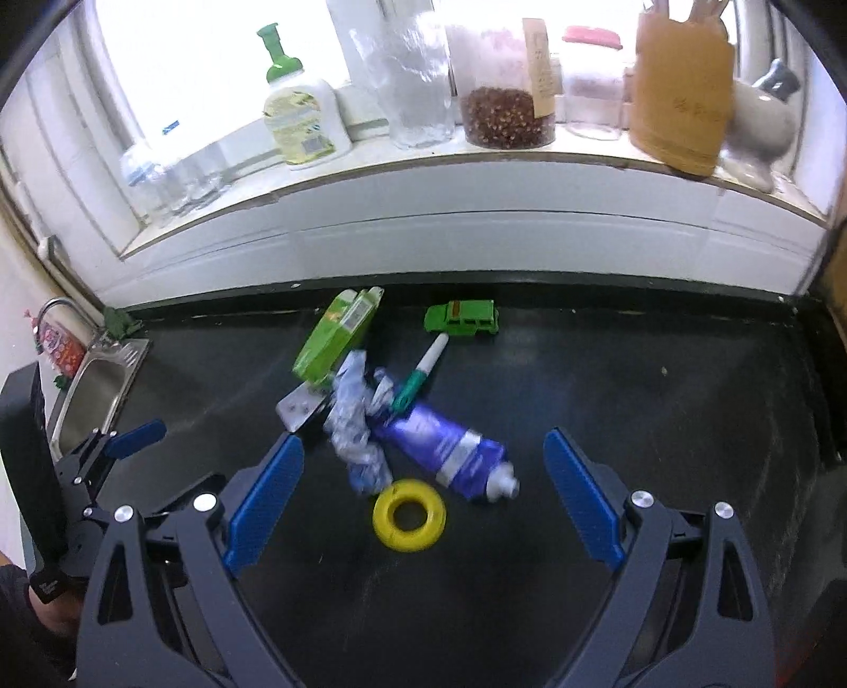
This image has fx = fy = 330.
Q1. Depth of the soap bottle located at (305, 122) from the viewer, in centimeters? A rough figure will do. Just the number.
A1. 25

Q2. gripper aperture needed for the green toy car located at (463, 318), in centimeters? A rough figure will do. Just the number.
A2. 4

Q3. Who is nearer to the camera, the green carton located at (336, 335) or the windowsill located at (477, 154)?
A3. windowsill

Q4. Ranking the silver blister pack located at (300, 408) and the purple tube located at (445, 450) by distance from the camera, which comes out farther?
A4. silver blister pack

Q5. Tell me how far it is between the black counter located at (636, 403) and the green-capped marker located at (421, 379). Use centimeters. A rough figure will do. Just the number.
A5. 21

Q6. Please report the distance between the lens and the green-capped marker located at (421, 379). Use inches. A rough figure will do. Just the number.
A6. 12

